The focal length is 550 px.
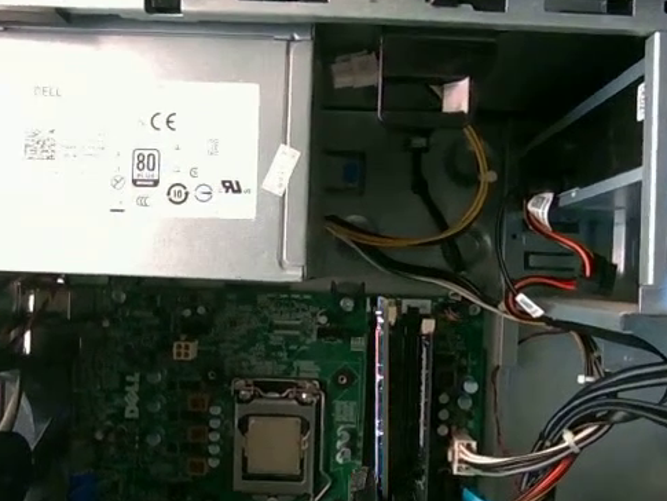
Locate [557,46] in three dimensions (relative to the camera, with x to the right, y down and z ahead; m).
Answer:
(0.074, -0.067, 0.181)

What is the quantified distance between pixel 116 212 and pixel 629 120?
0.177 meters

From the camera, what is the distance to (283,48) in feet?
0.572

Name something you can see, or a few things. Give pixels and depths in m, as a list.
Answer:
- green motherboard (173, 397): 0.312 m

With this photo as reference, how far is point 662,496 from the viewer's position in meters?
0.323

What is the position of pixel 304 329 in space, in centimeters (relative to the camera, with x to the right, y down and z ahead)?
(-1.6, 4.6, 31.3)

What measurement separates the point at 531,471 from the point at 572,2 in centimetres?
20.6

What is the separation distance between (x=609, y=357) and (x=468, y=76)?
6.44 inches

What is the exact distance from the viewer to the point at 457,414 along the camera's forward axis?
300mm

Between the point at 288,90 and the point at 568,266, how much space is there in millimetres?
214

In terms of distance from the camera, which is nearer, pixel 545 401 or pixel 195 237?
pixel 195 237

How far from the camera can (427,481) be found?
28.4 centimetres

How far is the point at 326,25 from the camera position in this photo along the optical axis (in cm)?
17.2

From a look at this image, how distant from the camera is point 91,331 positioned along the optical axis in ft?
1.001

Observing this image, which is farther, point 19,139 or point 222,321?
point 222,321

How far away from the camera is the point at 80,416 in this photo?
0.312 m

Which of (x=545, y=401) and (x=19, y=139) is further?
(x=545, y=401)

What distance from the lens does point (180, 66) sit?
0.574 feet
